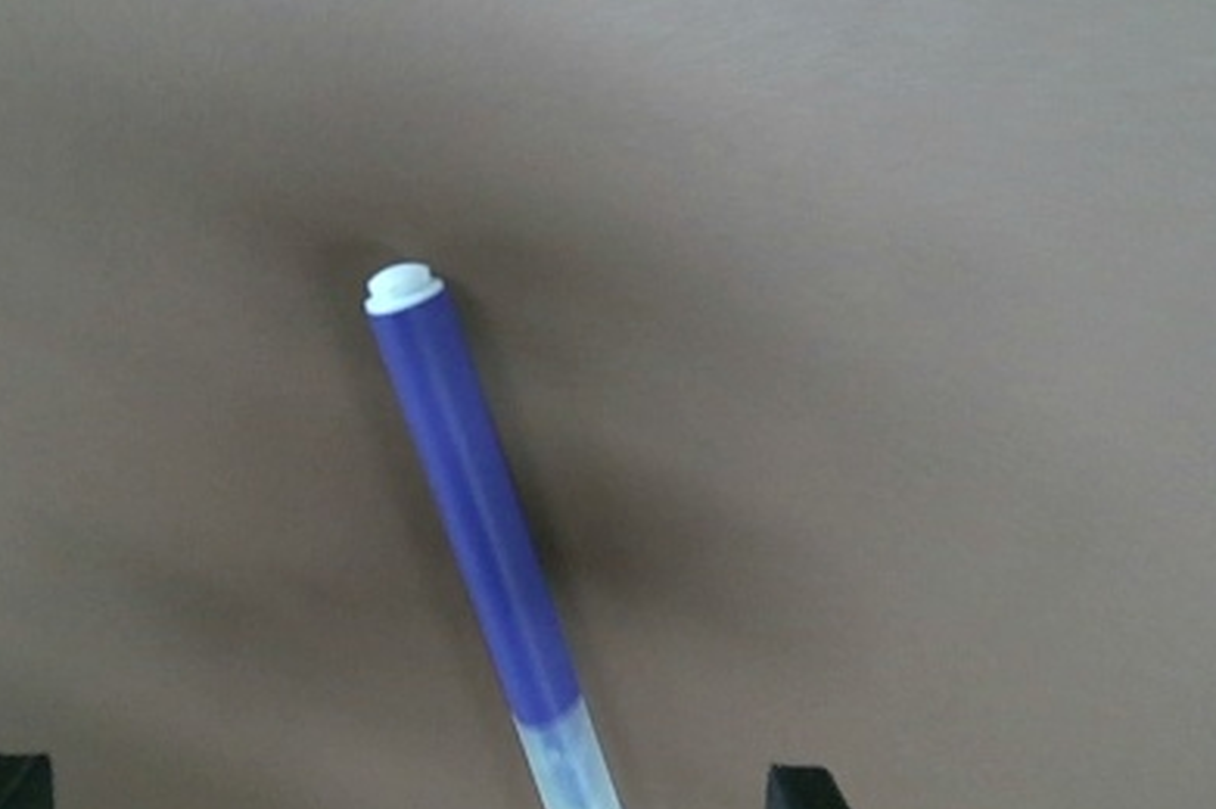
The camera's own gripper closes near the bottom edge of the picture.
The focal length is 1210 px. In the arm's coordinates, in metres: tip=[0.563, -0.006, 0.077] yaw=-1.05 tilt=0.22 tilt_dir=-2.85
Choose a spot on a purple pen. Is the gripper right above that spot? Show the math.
Purple pen: at (486, 546)
Where the gripper would land: (453, 541)
Offset right in the picture ≈ 0.006 m
Offset up in the picture ≈ -0.001 m
Picture right, in the arm's axes = (cos(yaw), sin(yaw)) = (cos(-1.05), sin(-1.05)) = (0.498, -0.867)
Picture up, in the arm's axes = (-sin(yaw), cos(yaw)) = (0.867, 0.498)
Move = offset right × picture right + offset up × picture up = 0.006 × (0.498, -0.867) + (-0.001) × (0.867, 0.498) = (0.002, -0.006) m
Goal = tip + move = (0.563, -0.006) + (0.002, -0.006) = (0.565, -0.012) m
Distance to move = √(0.002² + (-0.006)²) = 0.006 m
Lined up (within 0.02 m)? 0.006 < 0.02, so yes
